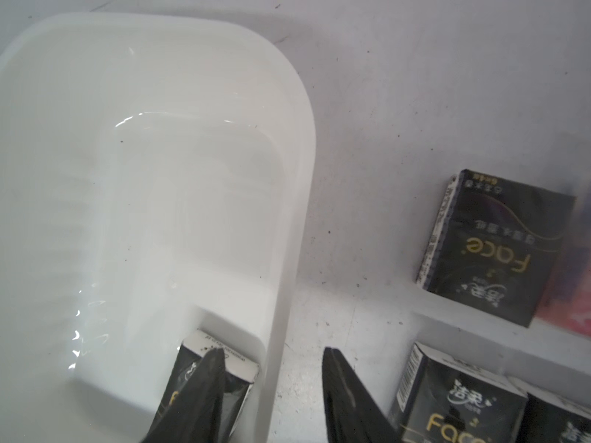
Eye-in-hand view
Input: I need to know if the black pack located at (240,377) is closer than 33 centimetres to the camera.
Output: yep
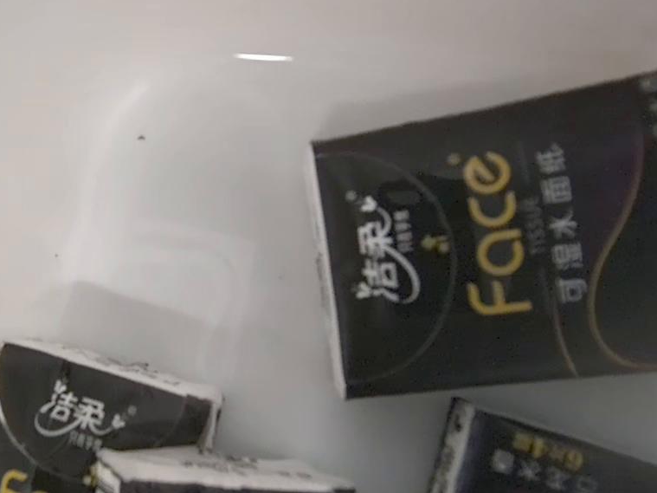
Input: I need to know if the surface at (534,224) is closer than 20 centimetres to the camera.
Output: yep
